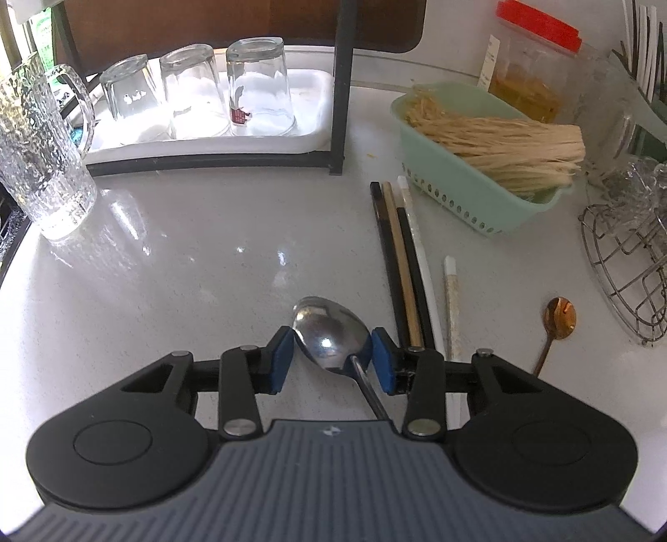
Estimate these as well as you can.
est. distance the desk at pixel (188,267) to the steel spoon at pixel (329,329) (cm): 11.3
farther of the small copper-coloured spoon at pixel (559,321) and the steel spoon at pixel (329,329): small copper-coloured spoon
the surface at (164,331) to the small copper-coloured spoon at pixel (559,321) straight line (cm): 26.6
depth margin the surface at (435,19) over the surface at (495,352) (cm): 7.8
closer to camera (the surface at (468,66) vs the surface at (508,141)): surface at (508,141)
